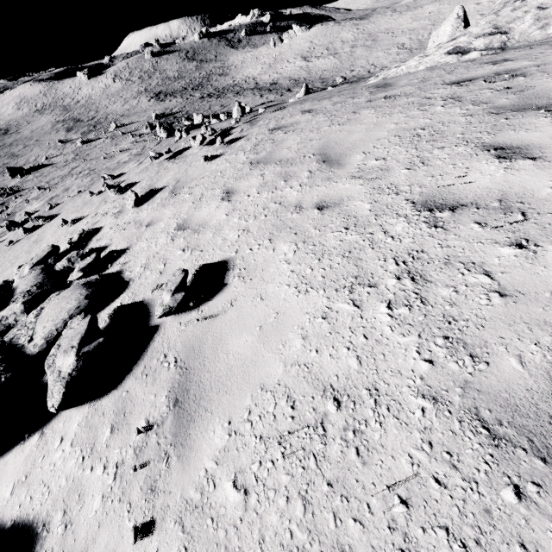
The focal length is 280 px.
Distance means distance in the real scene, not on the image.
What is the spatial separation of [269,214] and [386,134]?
7.52ft

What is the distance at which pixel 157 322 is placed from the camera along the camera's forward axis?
3.53 metres

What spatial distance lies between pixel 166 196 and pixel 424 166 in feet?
19.2

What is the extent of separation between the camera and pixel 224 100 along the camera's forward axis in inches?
1831

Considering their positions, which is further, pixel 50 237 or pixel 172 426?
pixel 50 237

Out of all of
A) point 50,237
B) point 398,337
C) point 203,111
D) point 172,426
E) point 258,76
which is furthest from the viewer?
point 258,76

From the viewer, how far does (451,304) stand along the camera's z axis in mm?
2109

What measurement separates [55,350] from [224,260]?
2312mm

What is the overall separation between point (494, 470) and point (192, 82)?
86.9 m

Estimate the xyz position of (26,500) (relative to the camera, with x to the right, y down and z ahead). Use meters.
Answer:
(-2.31, 2.07, 2.55)

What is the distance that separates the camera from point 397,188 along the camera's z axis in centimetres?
336

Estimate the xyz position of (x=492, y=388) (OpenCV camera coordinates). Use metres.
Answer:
(1.30, 0.68, 1.66)

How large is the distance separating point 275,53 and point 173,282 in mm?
85283

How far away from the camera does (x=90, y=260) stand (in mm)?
5441

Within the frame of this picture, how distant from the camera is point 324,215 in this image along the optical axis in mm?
3621

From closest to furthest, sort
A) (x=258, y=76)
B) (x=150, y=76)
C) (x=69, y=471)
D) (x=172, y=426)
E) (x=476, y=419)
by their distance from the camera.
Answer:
1. (x=476, y=419)
2. (x=172, y=426)
3. (x=69, y=471)
4. (x=258, y=76)
5. (x=150, y=76)

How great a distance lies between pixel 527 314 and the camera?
6.07ft

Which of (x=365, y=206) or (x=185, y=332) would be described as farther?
(x=365, y=206)

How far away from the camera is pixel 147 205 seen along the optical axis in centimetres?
714

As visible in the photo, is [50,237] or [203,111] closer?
[50,237]

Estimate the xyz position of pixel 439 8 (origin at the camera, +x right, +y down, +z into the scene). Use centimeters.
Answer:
(2979, -4882, 5031)

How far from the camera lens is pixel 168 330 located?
3.31 m

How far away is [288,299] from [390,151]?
9.26ft
